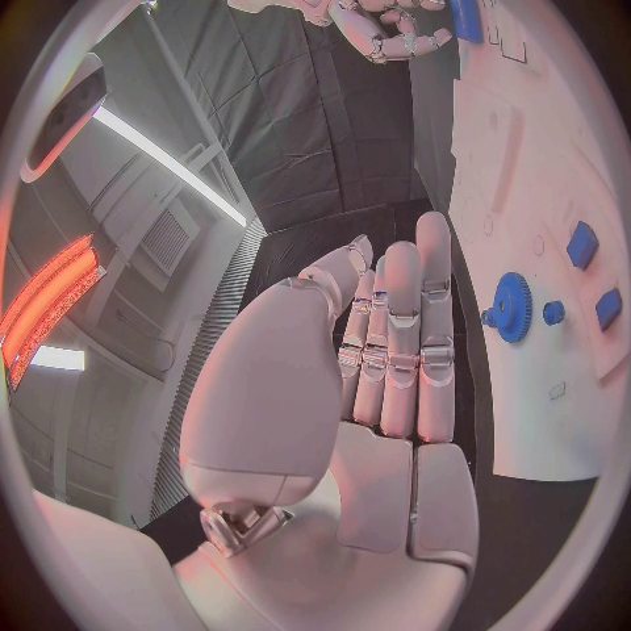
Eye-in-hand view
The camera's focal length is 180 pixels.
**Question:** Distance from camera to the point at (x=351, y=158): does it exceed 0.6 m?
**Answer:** Yes

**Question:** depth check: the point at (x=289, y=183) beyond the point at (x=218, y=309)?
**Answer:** No

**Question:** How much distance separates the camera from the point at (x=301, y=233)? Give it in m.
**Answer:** Close to 1.26 m.

